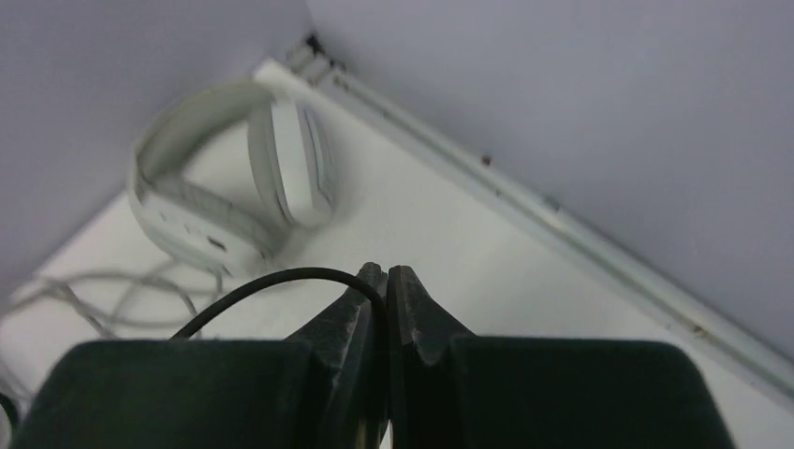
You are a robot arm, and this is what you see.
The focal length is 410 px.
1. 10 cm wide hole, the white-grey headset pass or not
No
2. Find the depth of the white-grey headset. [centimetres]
Around 30.1 cm
